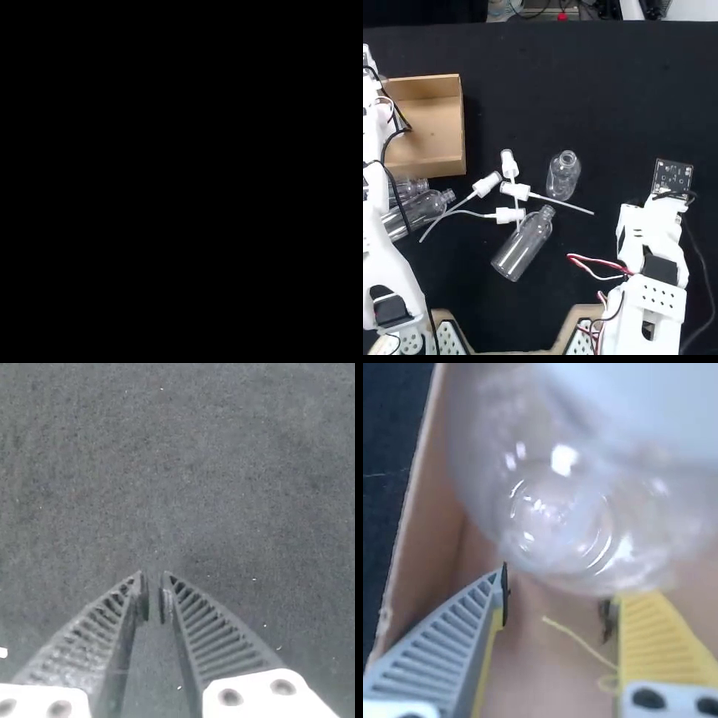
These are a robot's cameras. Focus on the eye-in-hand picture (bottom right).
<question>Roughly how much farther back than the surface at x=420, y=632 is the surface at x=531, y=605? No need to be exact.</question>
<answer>3 cm</answer>
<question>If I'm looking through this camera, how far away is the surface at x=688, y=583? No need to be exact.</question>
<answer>14 cm</answer>
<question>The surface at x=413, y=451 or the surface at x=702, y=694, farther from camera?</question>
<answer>the surface at x=413, y=451</answer>
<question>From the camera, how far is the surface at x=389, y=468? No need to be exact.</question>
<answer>13 cm</answer>
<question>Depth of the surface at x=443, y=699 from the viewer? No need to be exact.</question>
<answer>9 cm</answer>
